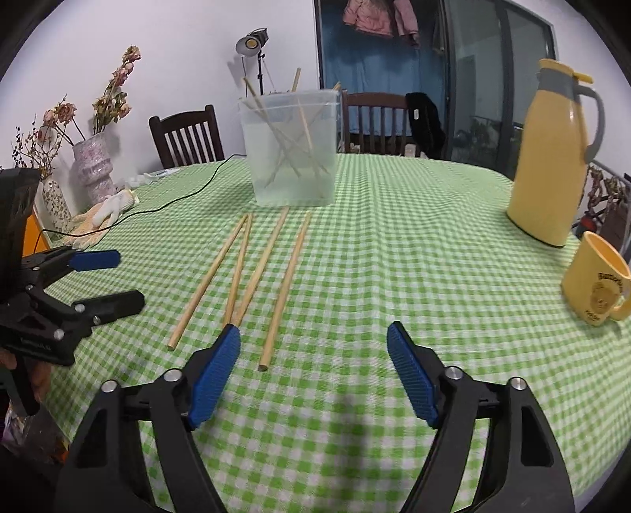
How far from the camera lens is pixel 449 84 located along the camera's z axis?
1400 mm

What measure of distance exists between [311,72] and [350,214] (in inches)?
72.68

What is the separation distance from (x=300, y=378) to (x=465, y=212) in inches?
14.08

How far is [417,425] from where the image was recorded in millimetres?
118

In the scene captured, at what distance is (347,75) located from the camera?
2415mm

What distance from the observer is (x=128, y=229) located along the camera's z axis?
38.0 cm

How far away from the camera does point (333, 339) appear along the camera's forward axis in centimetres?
18.0

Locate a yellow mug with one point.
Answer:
(596, 276)

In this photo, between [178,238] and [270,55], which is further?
[270,55]

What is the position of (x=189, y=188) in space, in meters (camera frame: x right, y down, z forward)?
(-0.303, -0.179, 0.522)

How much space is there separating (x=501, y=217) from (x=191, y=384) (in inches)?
18.67

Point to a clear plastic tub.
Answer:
(292,150)

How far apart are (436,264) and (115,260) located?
34.0 centimetres

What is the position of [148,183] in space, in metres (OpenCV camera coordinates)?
(-0.548, -0.259, 0.640)

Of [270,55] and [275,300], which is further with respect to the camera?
[270,55]

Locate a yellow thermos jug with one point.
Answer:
(552, 158)

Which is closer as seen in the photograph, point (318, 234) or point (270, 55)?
point (318, 234)

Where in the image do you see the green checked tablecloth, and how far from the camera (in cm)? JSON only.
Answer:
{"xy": [414, 257], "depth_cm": 25.5}

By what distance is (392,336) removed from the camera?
11.1 cm

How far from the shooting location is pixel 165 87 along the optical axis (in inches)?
31.72

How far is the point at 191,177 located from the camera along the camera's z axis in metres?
0.608
